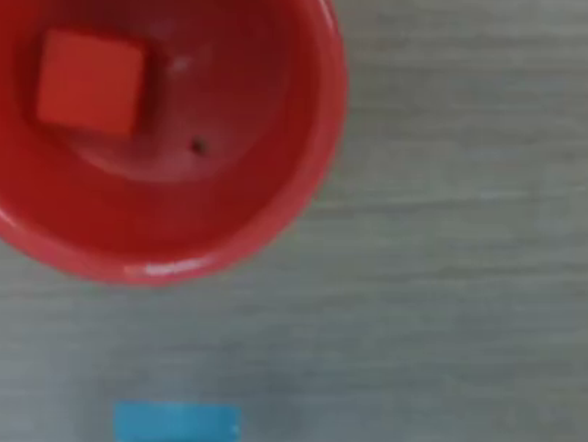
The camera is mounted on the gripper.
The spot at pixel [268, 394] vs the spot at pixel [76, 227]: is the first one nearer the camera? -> No
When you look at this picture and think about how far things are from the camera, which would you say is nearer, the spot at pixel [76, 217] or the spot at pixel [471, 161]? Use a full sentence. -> Weighing the spot at pixel [76, 217] against the spot at pixel [471, 161] for camera distance, the nearer is the spot at pixel [76, 217].
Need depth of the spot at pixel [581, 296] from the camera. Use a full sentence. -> Relative to the camera, the spot at pixel [581, 296] sits at a depth of 30.1 centimeters.
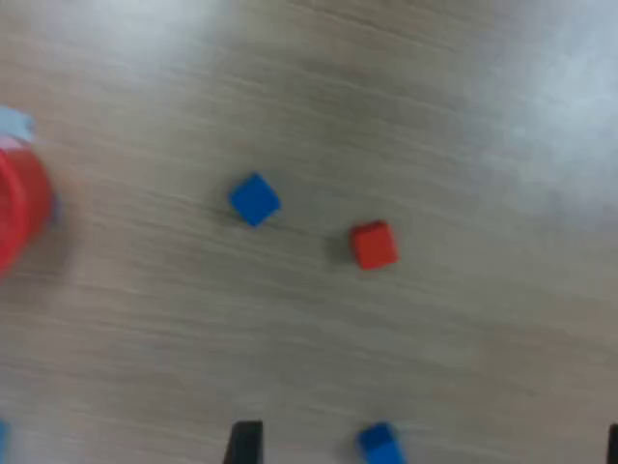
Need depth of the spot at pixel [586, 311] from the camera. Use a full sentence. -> Relative to the camera, the spot at pixel [586, 311] sits at a depth of 45.4 centimeters.
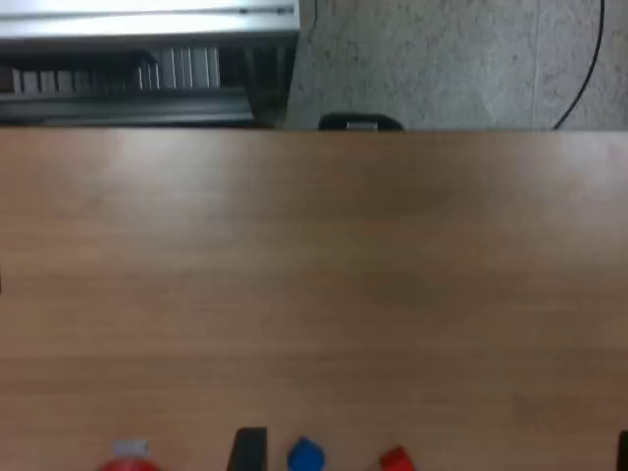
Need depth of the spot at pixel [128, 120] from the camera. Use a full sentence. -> Relative to the camera, the spot at pixel [128, 120] sits at a depth of 109.1 centimeters.
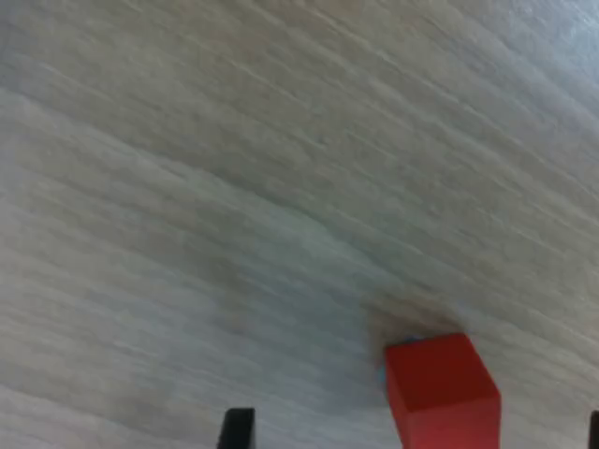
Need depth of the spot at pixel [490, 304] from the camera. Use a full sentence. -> Relative to the camera, the spot at pixel [490, 304] sits at a depth of 16.9 centimeters.
